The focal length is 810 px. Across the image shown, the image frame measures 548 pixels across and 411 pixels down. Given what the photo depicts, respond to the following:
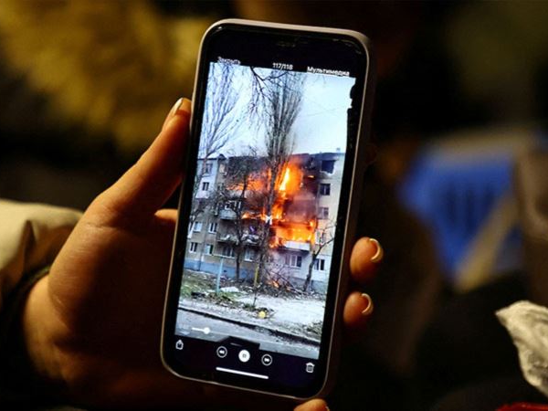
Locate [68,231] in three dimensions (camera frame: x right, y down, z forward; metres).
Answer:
(-0.15, 0.02, 0.57)

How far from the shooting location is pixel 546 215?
0.63 m

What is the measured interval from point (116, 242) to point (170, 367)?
3.5 inches

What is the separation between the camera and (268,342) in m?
0.48

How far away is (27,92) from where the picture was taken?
2.93 feet

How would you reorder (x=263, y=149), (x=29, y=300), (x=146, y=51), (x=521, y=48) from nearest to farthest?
1. (x=263, y=149)
2. (x=29, y=300)
3. (x=146, y=51)
4. (x=521, y=48)

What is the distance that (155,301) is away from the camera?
0.53 metres

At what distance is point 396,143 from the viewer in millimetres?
1104

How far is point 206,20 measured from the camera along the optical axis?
761 mm

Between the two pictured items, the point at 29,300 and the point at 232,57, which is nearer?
the point at 232,57

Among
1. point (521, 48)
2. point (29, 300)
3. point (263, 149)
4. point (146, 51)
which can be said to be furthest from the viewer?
point (521, 48)

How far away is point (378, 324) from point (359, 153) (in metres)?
0.31

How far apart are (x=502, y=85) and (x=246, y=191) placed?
1000 millimetres

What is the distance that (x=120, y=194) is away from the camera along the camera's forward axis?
51 cm

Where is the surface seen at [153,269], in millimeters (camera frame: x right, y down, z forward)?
(-79, 42, 530)

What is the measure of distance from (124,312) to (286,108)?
177mm

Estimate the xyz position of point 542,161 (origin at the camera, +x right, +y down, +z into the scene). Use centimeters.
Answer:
(22, -4, 65)

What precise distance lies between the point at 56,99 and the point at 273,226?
0.48 metres

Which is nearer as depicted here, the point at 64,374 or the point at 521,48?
the point at 64,374

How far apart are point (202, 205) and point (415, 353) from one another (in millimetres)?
296

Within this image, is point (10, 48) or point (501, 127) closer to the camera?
point (10, 48)

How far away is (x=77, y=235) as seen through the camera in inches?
20.7

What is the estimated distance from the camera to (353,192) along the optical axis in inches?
18.4
